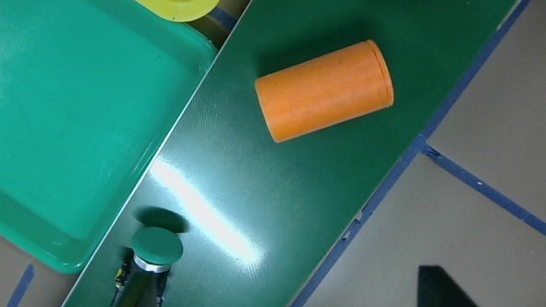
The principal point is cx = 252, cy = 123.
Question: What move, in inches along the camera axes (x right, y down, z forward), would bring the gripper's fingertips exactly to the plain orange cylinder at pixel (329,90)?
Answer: [1.4, -3.1, 3.9]

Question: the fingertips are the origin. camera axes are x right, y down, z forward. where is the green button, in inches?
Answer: [-3.3, 1.3, 6.3]

